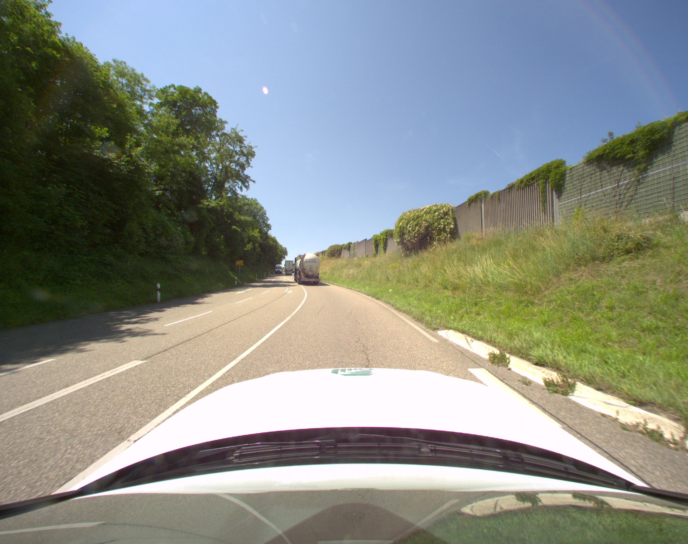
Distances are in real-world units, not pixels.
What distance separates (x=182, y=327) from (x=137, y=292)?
32.3 ft

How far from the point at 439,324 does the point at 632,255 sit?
560 centimetres

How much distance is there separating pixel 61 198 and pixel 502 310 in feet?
61.7

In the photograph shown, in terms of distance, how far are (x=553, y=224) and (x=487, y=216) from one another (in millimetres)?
4738

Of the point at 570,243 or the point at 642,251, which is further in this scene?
the point at 570,243

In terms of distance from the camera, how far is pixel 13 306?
8534 mm

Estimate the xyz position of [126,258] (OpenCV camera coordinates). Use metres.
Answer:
(-13.56, -0.74, 15.73)

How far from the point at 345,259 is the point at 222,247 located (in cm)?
2358

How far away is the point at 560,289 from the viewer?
23.7ft

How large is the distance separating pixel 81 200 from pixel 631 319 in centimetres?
2088

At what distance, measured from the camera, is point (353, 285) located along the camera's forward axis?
25293mm

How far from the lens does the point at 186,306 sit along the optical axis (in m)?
11.8

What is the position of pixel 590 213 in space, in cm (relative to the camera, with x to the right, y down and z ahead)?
(839, -195, 892)

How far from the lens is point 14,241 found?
1111cm

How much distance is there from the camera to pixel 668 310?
4963 millimetres

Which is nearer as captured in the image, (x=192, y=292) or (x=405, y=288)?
(x=405, y=288)

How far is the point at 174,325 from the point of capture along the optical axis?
291 inches

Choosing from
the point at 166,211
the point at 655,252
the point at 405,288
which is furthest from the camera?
the point at 166,211

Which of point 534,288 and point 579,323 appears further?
point 534,288

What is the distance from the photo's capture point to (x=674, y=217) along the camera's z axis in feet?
25.5

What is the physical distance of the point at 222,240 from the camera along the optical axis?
32059 millimetres

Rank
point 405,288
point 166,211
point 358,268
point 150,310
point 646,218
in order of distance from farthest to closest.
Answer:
point 358,268 → point 166,211 → point 405,288 → point 150,310 → point 646,218

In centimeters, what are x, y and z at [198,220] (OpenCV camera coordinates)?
(-1654, -547, 2831)
